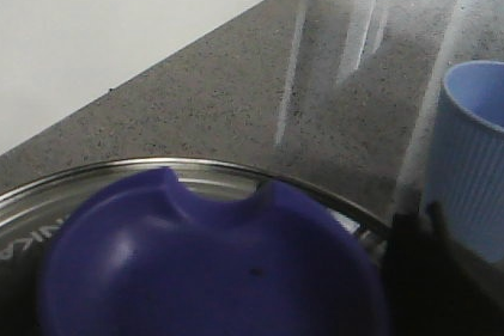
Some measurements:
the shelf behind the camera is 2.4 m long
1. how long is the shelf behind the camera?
2.4 m
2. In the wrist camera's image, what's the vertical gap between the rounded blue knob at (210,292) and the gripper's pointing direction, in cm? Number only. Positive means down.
+0.4
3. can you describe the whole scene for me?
a big blue-purple rounded thing fills the front, sitting over a round metal surface with a shiny rim and some pale lettering. behind it is a speckled grey-brown surface with bright reflections, and a ribbed light blue cup stands on the right. there's a plain white area at the top left and a dark blurry shape at the bottom right.
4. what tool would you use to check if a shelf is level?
a spirit level
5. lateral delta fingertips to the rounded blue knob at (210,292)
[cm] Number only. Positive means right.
+0.5
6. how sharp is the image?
a bit soft and blurry
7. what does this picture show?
a close-up of a rounded blue-purple piece with a notch in it over a shiny round metal surface, with a light blue cup off to the right on a speckled surface.
